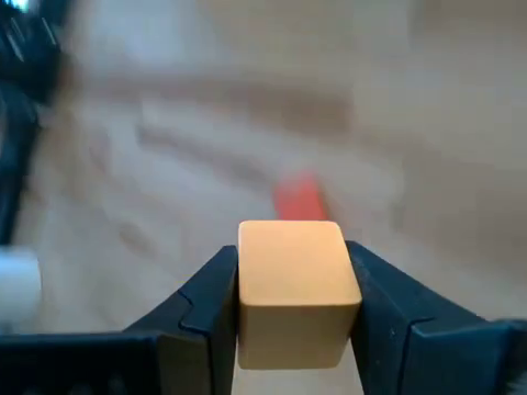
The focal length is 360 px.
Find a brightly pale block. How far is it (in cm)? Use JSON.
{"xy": [298, 284], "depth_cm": 8.4}
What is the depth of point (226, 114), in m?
0.313
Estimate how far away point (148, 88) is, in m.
0.379
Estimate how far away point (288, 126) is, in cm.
27.7
